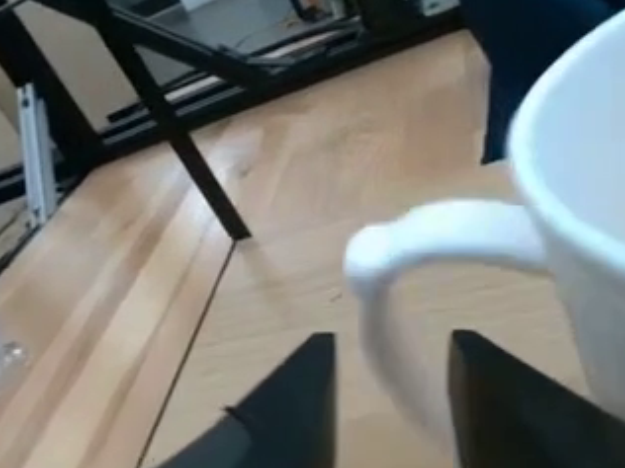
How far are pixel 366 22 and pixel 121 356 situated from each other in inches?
15.18

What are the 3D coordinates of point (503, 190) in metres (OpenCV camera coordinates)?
(0.099, -0.023, 0.330)

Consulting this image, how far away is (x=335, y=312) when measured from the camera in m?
0.231

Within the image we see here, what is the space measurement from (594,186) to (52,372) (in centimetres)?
35.9

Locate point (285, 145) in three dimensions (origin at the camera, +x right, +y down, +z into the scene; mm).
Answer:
(-21, -72, 522)

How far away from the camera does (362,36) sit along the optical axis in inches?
23.61

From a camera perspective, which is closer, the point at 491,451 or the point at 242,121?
the point at 491,451

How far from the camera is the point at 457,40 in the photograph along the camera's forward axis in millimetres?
552

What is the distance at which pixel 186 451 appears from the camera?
0.065 m

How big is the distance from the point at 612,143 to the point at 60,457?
297mm

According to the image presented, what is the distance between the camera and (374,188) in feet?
1.299

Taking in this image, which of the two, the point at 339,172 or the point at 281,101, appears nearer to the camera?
the point at 339,172

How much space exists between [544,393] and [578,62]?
0.163 feet

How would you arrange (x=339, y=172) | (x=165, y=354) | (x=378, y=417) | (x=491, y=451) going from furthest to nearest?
(x=339, y=172) → (x=165, y=354) → (x=378, y=417) → (x=491, y=451)

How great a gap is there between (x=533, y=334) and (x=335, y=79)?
0.461 metres

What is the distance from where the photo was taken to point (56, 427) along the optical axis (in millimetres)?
330

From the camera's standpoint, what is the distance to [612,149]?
0.316 feet

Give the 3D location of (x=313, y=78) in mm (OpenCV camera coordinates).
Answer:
(1, -150, 618)

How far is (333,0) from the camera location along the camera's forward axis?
0.608 meters

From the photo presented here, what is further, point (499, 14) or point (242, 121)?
point (242, 121)

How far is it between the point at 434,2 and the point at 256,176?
0.783ft

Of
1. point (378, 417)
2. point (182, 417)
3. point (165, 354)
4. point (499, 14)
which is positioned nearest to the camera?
point (378, 417)

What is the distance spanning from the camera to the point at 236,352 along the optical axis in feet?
0.773
